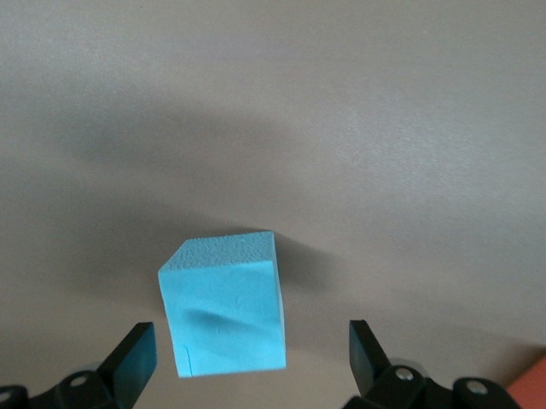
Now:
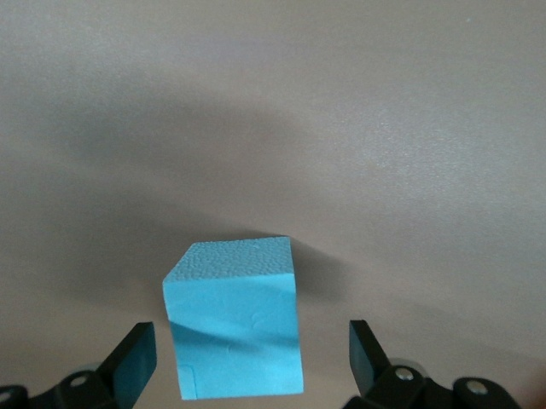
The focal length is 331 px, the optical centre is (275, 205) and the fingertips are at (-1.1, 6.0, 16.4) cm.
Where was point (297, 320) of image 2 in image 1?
[281, 304]
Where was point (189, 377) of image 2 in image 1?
[184, 356]
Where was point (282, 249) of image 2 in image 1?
[265, 241]
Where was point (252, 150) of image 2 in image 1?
[237, 154]
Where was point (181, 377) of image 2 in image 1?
[177, 357]
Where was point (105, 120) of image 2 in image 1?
[103, 131]
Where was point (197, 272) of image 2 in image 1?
[188, 263]
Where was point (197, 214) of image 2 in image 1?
[189, 213]
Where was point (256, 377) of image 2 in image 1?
[243, 355]
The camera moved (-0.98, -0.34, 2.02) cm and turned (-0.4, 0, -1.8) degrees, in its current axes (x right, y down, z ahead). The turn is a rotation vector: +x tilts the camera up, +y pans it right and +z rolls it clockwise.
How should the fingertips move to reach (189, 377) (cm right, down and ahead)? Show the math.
In image 1: (184, 356)
Lens distortion: small
Corrected for the turn = (184, 356) rotated by (0.4, 0, 1.8) degrees = (180, 350)
Disparity in y = 350 − 377 = -27 px
Pixels from centre = 350 − 205 = 145 px
Depth = (focal length × move down − pixels from centre × move ahead) ÷ disparity = (331 × (-0.34) − 145 × 2.02) ÷ (-27) = (-112.54 − 292.9) ÷ (-27) = -405.44 ÷ (-27) = 15.0 cm
Right of the camera = (x − centre x) × depth ÷ focal length = (189 − 275) × 15.0 ÷ 331 = -3.9 cm
Down from the camera = (y − centre y) × depth ÷ focal length = (377 − 205) × 15.0 ÷ 331 = 7.8 cm
Offset = (right, down, depth) − fingertips = (-3.9, 7.8, 15.0) − (-1.1, 6.0, 16.4) = (-2.8, 1.8, -1.4) cm
Between the fingers? maybe
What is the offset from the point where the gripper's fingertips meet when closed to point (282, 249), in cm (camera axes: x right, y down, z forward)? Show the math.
In image 1: (265, 241)
Lens distortion: small
Corrected for the turn = (265, 241) rotated by (0.4, 0, 1.8) degrees = (264, 238)
Disparity in x = 264 − 282 = -18 px
Pixels from centre = 264 − 275 = -11 px
Depth = (focal length × move right − pixels from centre × move ahead) ÷ disparity = (331 × (-0.98) − (-11) × 2.02) ÷ (-18) = (-324.38 − (-22.22)) ÷ (-18) = -302.16 ÷ (-18) = 16.8 cm
Right of the camera = (x − centre x) × depth ÷ focal length = (282 − 275) × 16.8 ÷ 331 = 0.4 cm
Down from the camera = (y − centre y) × depth ÷ focal length = (249 − 205) × 16.8 ÷ 331 = 2.2 cm
Offset = (right, down, depth) − fingertips = (0.4, 2.2, 16.8) − (-1.1, 6.0, 16.4) = (1.5, -3.8, 0.4) cm
Between the fingers? no
